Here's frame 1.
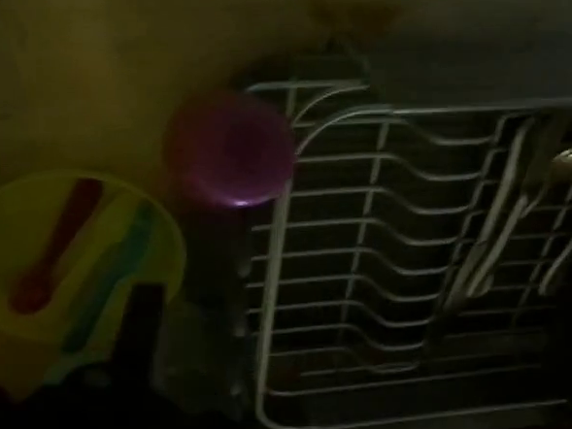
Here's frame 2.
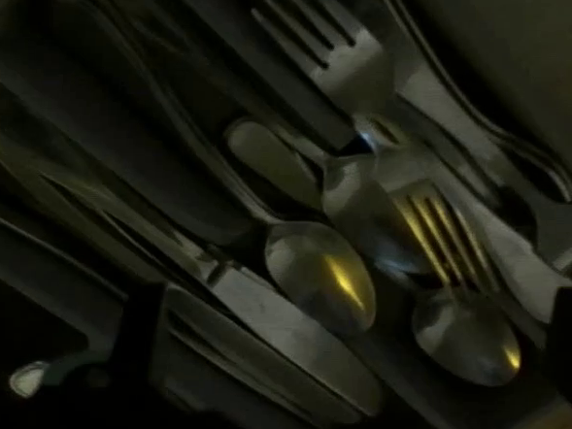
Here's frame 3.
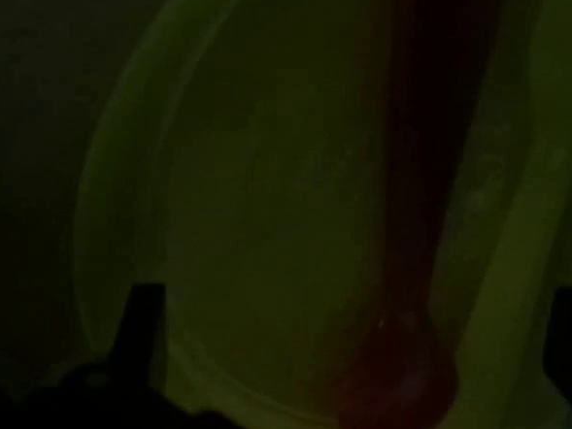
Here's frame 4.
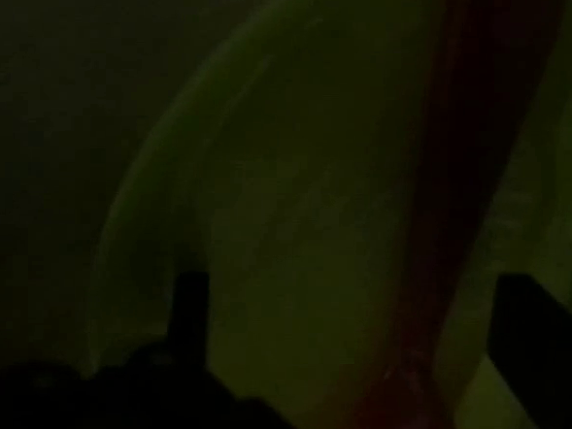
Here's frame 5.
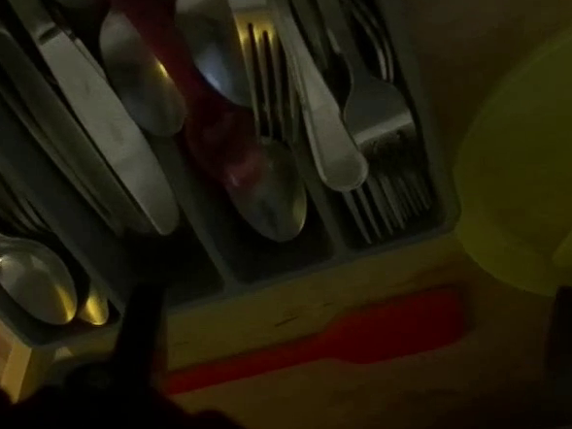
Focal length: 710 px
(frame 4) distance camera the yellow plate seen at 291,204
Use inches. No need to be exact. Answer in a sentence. It's 6 inches away.
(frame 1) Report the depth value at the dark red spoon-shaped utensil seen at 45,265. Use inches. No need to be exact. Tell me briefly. 22 inches, roughly.
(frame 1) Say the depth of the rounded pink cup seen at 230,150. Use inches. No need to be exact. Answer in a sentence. It's 15 inches away.
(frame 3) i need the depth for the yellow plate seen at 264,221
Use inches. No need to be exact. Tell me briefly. Somewhere near 7 inches.
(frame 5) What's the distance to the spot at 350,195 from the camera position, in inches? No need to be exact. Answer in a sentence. The spot at 350,195 sits about 14 inches away.
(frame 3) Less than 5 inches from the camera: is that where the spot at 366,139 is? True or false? false
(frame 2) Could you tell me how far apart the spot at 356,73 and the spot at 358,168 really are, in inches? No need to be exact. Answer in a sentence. I get 2 inches.
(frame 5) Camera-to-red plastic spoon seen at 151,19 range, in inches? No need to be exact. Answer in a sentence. It's 12 inches away.
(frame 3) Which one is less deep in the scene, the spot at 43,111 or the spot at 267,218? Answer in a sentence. The spot at 43,111 is nearer.
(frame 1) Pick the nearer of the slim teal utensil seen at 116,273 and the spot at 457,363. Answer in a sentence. I'd say the slim teal utensil seen at 116,273.
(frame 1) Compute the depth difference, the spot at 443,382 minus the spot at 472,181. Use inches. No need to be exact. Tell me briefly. 6 inches more distance.
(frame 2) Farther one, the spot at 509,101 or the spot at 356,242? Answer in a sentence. The farther one is the spot at 356,242.
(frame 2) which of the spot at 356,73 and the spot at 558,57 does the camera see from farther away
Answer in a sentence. The spot at 558,57 lies farther out.
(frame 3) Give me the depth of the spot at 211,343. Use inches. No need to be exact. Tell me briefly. 7 inches or so.
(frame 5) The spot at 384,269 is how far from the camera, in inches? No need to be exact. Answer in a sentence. It's 17 inches away.
